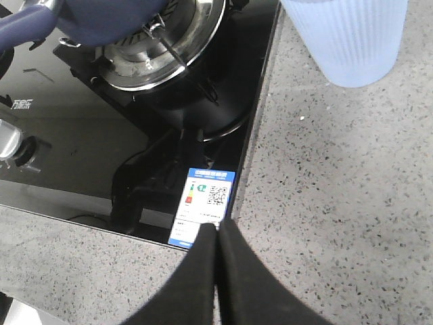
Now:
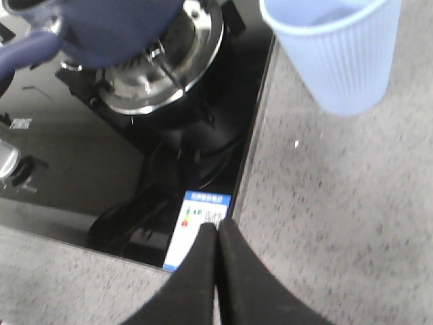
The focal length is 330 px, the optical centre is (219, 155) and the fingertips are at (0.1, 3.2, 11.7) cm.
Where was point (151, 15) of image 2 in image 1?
out of view
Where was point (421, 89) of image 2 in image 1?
[432, 58]
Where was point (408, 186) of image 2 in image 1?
[419, 158]
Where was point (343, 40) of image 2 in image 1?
[353, 5]
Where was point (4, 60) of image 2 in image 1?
[1, 36]
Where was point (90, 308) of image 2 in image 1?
[97, 283]
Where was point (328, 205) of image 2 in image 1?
[335, 178]
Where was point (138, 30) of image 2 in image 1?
[136, 3]
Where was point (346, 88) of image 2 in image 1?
[354, 59]
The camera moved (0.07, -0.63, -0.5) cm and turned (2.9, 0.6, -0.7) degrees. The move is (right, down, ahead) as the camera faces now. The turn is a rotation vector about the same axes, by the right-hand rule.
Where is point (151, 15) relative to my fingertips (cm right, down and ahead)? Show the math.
Match in image 1: out of view, so can't triangulate
Estimated depth ≈ 29.7 cm
Right of the camera ≈ -6.0 cm
Down from the camera ≈ -12.5 cm
Offset = (right, down, depth) - fingertips = (-6.0, -12.5, 29.7) - (0.1, 3.2, 11.7) = (-6.1, -15.7, 18.0) cm
Is that point where the fingertips would close? no
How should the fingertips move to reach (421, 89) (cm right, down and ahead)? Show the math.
Match in image 1: (432, 58)
Lens distortion: small
Corrected for the turn = (432, 58) rotated by (-2.9, -0.6, 0.7) degrees = (425, 79)
Shift in y = 79 - 89 = -10 px
Pixels from centre = 79 - 155 = -76 px
Depth = (focal length × move down - pixels from centre × move ahead) / shift = (330 × (-0.63) - (-76) × (-0.5)) / (-10) = (-207.9 - 38) / (-10) = -245.9 / (-10) = 24.6 cm
Right of the camera ≈ 14.9 cm
Down from the camera ≈ -4.8 cm
Offset = (right, down, depth) - fingertips = (14.9, -4.8, 24.6) - (0.1, 3.2, 11.7) = (14.8, -8.0, 12.9) cm
Is that point where the fingertips would close? no
